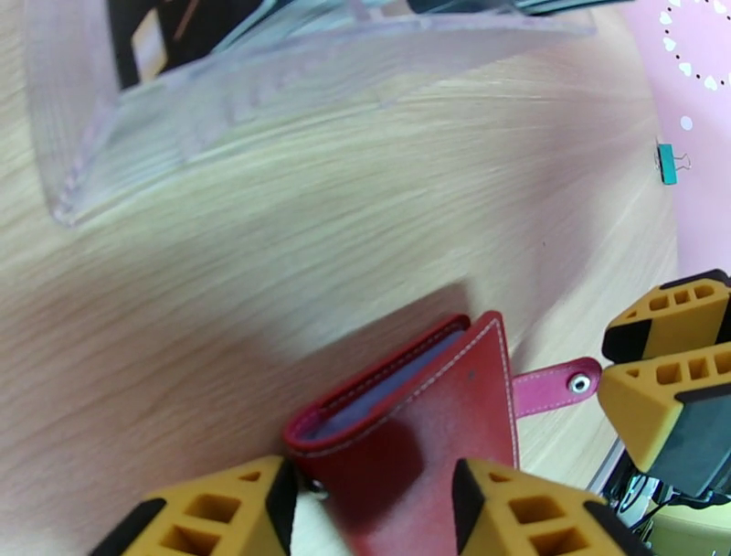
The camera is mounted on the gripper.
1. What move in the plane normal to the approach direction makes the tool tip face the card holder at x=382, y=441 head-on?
Right 0.1 cm / up 0.8 cm
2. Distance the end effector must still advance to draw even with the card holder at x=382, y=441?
0.6 cm
